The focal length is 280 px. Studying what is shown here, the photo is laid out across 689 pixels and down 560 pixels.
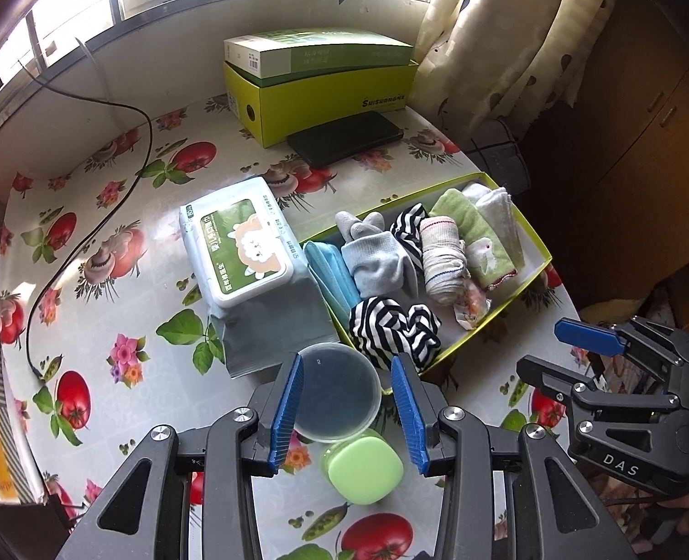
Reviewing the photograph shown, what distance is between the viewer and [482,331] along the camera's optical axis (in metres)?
0.276

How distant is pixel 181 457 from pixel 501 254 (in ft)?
0.943

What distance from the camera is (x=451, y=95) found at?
425mm

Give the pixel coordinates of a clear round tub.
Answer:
[336,394]

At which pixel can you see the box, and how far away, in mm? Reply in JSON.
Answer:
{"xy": [498, 308], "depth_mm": 263}

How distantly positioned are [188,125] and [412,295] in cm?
43.6

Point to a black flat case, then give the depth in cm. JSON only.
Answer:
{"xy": [345, 136], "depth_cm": 36.2}

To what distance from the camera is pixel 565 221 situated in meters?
0.757

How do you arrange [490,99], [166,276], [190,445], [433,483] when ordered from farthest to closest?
[490,99]
[166,276]
[433,483]
[190,445]

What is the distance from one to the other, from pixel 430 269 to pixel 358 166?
0.186 m

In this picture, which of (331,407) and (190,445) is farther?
(331,407)

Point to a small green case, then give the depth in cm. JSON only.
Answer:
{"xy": [363, 469], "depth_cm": 15.8}

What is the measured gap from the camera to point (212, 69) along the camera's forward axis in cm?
33.4

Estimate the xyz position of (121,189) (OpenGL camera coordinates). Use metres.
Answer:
(-0.324, 0.136, -0.297)

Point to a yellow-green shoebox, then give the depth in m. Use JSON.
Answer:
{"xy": [320, 102], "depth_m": 0.332}

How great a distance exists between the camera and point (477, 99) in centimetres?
42.0

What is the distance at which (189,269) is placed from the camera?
26.3 cm

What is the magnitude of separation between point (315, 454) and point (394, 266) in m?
0.179

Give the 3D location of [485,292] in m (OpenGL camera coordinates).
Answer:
(0.147, -0.012, -0.268)

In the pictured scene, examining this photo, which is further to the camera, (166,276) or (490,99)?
(490,99)

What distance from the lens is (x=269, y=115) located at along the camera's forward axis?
1.002ft

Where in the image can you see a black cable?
(82, 243)

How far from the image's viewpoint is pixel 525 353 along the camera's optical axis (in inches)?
10.68
